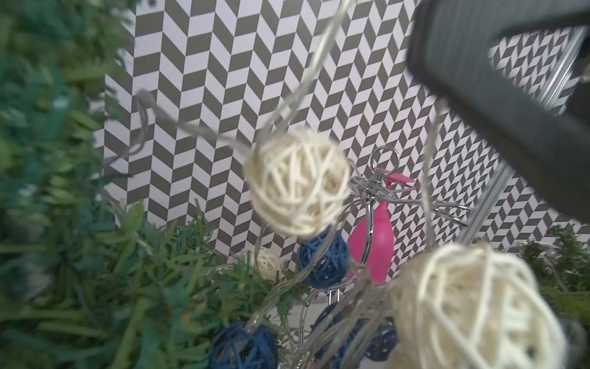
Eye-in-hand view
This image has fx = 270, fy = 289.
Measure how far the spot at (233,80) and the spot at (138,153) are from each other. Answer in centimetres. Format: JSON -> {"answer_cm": 15.4}
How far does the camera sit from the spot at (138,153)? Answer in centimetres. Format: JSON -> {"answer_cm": 38.2}
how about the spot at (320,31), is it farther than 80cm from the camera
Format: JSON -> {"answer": false}
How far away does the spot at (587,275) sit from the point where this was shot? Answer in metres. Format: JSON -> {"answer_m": 0.230}
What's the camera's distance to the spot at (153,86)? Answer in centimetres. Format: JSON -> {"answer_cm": 35.8}
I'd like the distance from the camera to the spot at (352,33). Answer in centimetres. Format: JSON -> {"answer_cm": 41.6}
